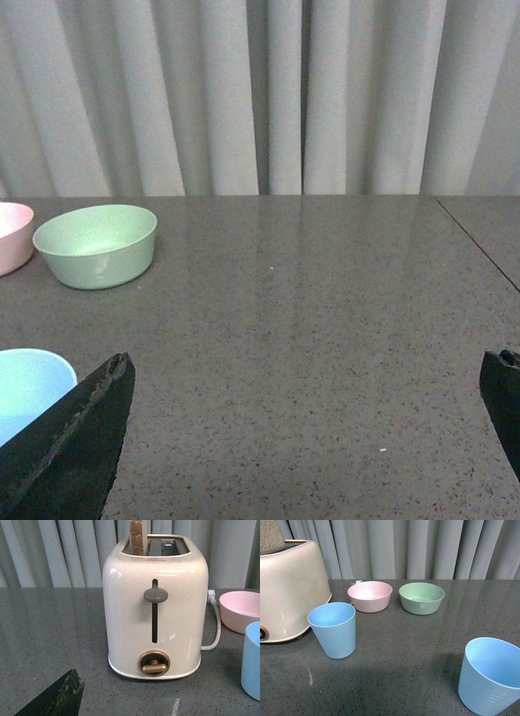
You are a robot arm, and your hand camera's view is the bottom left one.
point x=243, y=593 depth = 0.461m
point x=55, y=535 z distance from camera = 0.584m
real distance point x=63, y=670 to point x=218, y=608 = 0.350m
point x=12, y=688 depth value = 0.315m
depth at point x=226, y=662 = 0.336m
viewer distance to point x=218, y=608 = 0.498m
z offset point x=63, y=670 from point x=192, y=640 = 0.069m
